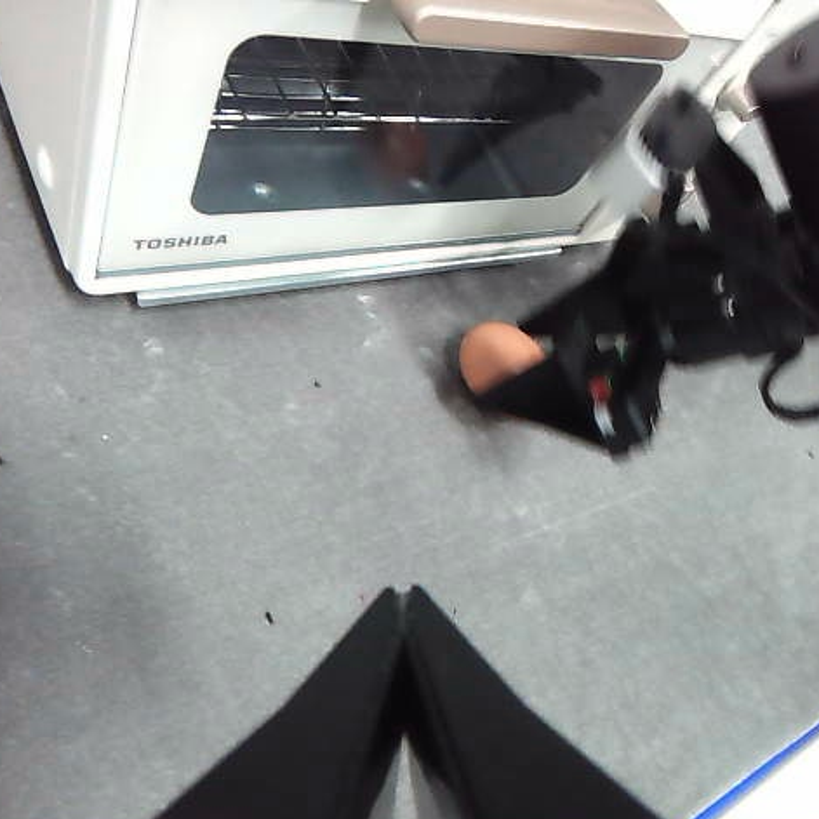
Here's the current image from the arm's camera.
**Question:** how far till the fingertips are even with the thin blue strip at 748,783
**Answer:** 19.2 centimetres

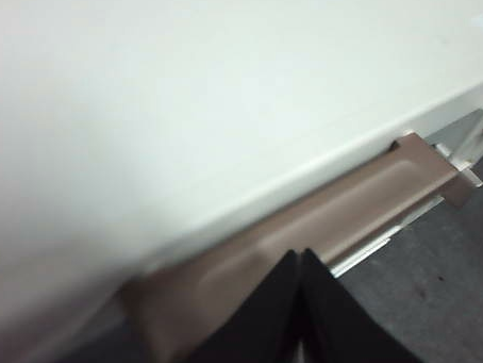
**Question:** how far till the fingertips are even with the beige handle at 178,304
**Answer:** 1.0 centimetres

